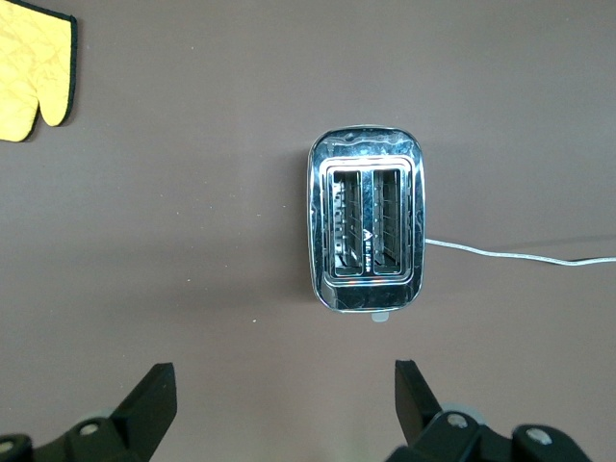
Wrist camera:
**Work out how far the toaster at <366, 231> is from the camera's viewpoint. (in cm)**
Roughly 49.4 centimeters from the viewpoint.

**Of the two, the spot at <326, 383> and the spot at <325, 161>, which is closest to the camera?**
The closer one is the spot at <325, 161>.

**How far away from the viewer does the spot at <498, 90> sit (cm)?**
It's about 65.0 centimeters away.

**Measure how far the spot at <283, 49> and the toaster at <366, 231> are from each other. (in cm)**
Just about 36.5 centimeters.

**Give the depth of the spot at <283, 49> relative to the camera. (in cm)**
It's about 63.8 centimeters away.

**dist the spot at <498, 90> to the spot at <234, 384> (cm)?**
My estimate is 72.1 centimeters.

**Say the depth of the spot at <11, 170>. (in cm)**
The camera is 65.3 centimeters from the spot at <11, 170>.

**Please tell me the depth of the spot at <95, 165> as seen from the camera. (in cm)**
Somewhere near 65.5 centimeters.

